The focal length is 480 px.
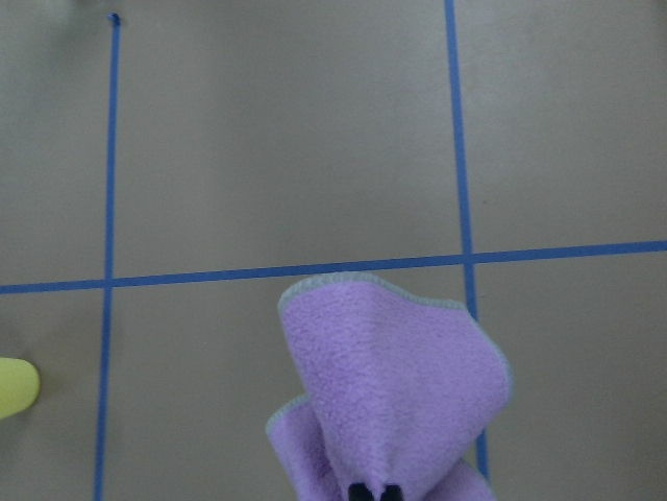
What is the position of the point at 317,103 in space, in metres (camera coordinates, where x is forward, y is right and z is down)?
(0.532, -0.019, -0.160)

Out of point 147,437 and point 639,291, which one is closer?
point 639,291

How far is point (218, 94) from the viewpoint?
554 millimetres

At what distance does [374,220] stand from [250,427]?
0.246 m

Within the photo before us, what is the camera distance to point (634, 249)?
458mm

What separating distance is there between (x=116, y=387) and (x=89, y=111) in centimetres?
32.7

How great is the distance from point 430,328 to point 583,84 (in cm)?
40.6

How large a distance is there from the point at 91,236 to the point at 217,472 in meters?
0.297

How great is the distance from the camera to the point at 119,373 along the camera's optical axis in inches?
20.57

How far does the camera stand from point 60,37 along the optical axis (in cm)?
60.3

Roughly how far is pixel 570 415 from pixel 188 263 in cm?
41.2

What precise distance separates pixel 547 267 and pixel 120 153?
485mm

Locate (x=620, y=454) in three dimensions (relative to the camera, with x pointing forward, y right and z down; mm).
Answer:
(434, 259, 186)

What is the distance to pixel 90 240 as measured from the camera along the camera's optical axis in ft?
1.815

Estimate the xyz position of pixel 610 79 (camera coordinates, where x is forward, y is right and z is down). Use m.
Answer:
(0.486, 0.279, -0.171)

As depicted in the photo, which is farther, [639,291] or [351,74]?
[351,74]

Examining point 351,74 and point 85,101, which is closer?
point 351,74

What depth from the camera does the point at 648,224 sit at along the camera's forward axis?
460mm

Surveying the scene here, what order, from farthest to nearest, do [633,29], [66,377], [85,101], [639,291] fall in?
[85,101], [66,377], [633,29], [639,291]

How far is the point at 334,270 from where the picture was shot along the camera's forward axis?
501mm

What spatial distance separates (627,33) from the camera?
1.609 ft

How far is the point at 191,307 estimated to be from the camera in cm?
52.1

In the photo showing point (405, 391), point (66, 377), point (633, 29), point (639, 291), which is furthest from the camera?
point (66, 377)
